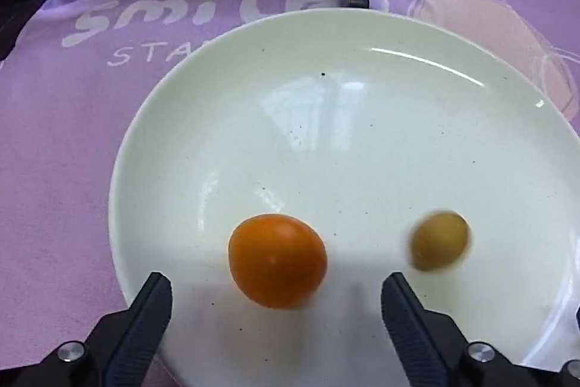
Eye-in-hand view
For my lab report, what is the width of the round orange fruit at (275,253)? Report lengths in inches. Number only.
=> 1.4
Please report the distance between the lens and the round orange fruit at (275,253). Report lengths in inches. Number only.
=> 4.9
